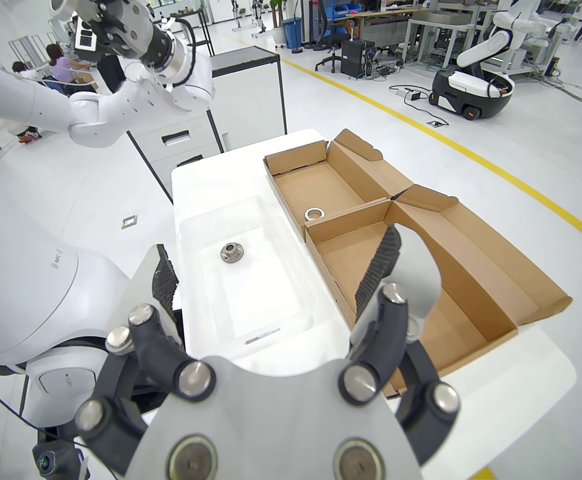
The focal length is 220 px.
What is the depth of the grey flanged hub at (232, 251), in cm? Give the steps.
Real size ≈ 5.4 cm
Edge pixels: (223, 261), (240, 244)
Size in the image = sqrt((240 - 223)^2 + (261 - 244)^2) = 24 px
Distance = focal length * real size / size in the image = 220 * 5.4 / 24 = 49.5 cm
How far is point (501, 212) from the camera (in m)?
1.314
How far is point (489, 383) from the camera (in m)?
0.308
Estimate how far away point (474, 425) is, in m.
0.279
